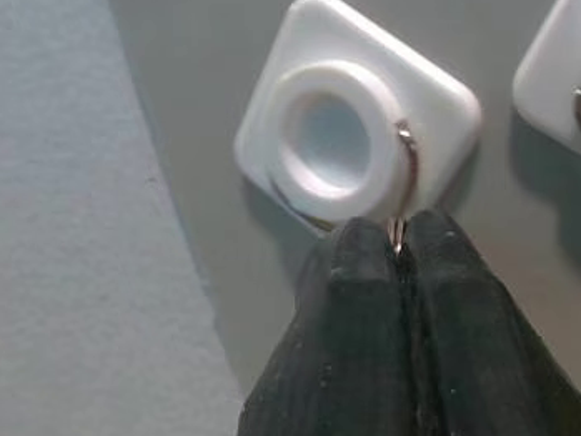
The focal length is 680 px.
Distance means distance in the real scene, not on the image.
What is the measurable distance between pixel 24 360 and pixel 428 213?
15.9 centimetres

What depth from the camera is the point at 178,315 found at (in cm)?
17.1

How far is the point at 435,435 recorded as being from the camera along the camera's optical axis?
6.1cm

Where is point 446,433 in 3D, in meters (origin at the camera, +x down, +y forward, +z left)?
(0.019, 0.060, -0.014)

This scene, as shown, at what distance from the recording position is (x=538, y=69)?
9.7cm

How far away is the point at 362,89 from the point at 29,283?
5.31 inches

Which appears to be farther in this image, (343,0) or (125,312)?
(125,312)

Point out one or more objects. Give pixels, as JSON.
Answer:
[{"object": "thin wire key ring", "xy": [408, 170]}]

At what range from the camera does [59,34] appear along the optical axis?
0.537 feet

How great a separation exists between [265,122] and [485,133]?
1.55 inches

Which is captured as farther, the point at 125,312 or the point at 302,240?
the point at 125,312

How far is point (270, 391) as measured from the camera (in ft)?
0.218

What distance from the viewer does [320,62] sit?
0.118 metres

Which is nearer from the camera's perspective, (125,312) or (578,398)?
(578,398)

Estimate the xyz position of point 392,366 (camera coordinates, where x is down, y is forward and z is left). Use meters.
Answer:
(0.014, 0.066, -0.010)

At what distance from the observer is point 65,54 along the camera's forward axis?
0.538ft

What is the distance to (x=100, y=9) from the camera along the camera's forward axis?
0.503 feet

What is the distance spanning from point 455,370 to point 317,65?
0.066 metres
